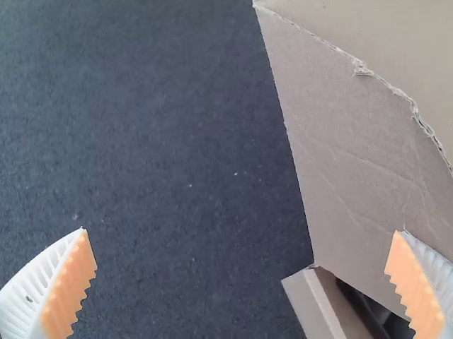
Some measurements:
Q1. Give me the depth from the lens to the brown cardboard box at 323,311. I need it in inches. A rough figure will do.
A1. 7 inches

